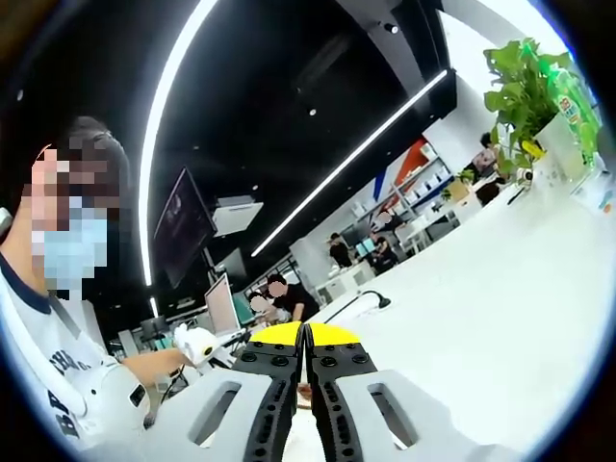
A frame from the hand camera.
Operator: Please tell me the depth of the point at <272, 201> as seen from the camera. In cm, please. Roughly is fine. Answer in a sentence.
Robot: From the look of it, the point at <272, 201> is 422 centimetres from the camera.
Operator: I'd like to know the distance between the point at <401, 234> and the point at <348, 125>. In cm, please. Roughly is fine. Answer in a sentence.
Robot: Going straight from the point at <401, 234> to the point at <348, 125> covers 261 centimetres.
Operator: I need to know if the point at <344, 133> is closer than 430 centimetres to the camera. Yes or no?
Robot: Yes
